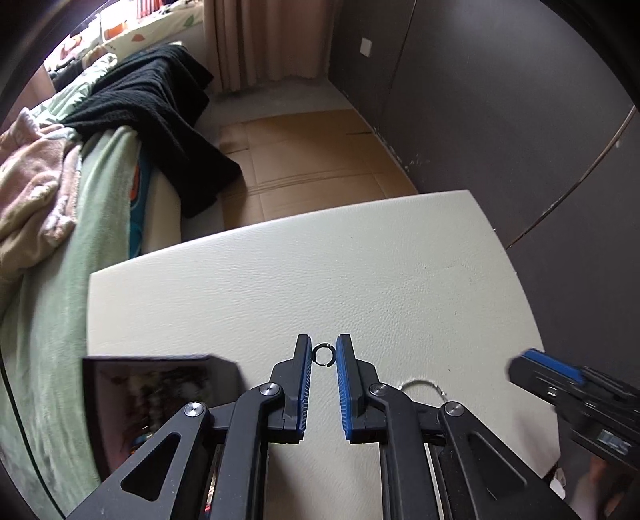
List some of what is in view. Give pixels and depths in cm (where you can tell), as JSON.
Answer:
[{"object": "black throw", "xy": [168, 103]}, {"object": "open dark jewelry box", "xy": [160, 384], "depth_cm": 13.1}, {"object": "white table", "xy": [280, 288], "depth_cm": 18.5}, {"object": "small dark ring", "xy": [323, 355]}, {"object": "cardboard-covered floor", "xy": [312, 160], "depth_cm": 84.9}, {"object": "hoop earring", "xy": [425, 382]}]

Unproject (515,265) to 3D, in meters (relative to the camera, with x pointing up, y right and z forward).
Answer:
(0.034, 0.500, 0.495)

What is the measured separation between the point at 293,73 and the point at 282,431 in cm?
156.6

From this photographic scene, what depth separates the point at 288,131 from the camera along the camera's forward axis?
36.15 inches

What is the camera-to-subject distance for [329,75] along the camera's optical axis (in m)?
1.140

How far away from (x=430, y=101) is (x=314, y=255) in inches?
29.69

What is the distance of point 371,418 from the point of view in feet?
0.233

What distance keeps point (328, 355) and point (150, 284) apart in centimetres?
15.9

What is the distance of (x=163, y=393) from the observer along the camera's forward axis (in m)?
0.128

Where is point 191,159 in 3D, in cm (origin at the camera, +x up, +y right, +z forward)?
(30.6, -33.6, 51.5)

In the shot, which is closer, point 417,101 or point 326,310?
point 326,310

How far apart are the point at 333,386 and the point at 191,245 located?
163mm

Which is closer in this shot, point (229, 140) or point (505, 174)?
point (505, 174)

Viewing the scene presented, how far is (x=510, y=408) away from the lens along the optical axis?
0.504 ft

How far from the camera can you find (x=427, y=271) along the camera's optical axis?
200 millimetres

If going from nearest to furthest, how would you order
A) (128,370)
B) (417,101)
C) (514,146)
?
(128,370), (514,146), (417,101)

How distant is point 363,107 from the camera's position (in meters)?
0.970

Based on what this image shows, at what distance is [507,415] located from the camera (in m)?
0.151
